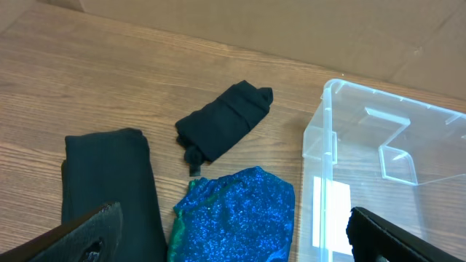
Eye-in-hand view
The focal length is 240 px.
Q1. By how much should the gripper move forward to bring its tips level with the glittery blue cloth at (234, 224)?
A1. 0.163 m.

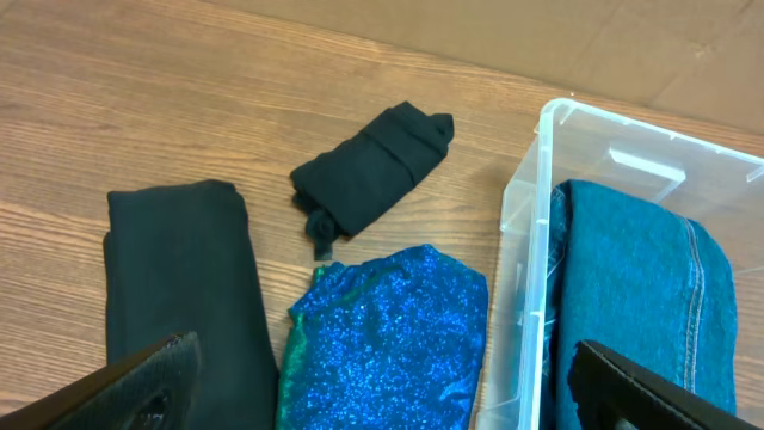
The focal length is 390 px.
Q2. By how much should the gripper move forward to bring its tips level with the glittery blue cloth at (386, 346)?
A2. 0.169 m.

